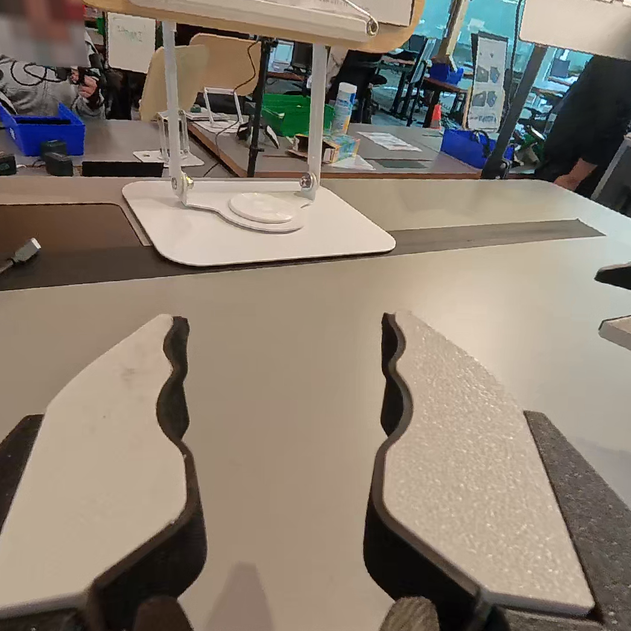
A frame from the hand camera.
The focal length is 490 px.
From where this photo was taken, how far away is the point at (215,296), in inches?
The point at (215,296) sits about 13.2 inches away.
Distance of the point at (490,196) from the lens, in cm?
The camera is 68.5 centimetres from the point at (490,196).
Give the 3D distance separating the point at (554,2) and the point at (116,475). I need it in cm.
The distance is about 78.4 centimetres.
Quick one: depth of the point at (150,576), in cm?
It's roughly 6.3 centimetres from the lens.
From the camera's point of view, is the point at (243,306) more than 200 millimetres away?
yes
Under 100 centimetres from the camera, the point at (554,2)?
yes
